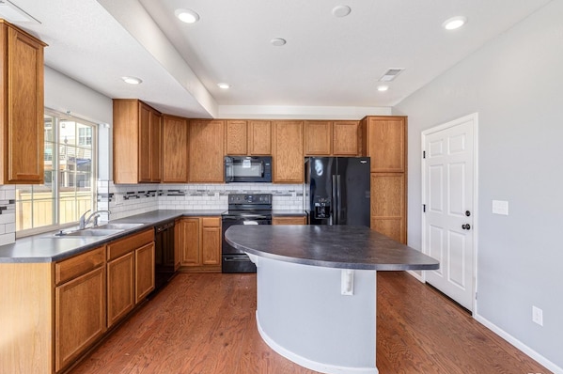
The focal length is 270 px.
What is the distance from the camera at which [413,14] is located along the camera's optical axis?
2.04 m

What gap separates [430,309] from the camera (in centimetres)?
282

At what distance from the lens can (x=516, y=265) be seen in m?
2.16

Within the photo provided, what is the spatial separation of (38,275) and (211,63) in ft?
7.78

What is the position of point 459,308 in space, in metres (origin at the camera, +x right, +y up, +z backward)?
(1.89, -1.29, -2.82)

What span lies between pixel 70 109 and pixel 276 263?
2.49 metres

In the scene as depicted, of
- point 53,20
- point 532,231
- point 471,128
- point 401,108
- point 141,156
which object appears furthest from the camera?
point 401,108

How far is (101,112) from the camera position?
310cm

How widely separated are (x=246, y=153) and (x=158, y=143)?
1289 millimetres

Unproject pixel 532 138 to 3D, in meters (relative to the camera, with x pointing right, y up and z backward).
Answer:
(1.94, 0.38, -2.03)

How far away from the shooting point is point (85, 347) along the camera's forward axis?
6.66 ft

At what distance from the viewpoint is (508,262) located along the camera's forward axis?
88.6 inches

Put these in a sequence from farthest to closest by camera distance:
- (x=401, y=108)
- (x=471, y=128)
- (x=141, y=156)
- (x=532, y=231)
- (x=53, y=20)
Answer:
(x=401, y=108)
(x=141, y=156)
(x=471, y=128)
(x=532, y=231)
(x=53, y=20)

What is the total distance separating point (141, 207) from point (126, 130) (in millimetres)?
1194

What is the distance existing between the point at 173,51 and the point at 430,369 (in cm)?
338

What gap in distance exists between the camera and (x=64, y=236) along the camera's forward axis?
2345 millimetres

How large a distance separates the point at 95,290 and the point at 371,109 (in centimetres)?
437

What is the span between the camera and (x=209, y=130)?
4327mm

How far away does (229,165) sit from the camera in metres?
4.20

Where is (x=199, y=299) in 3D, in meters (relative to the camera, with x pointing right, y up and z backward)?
(-0.93, -1.28, -3.11)

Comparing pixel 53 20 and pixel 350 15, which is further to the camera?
pixel 350 15

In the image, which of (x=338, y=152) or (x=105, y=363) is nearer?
(x=105, y=363)
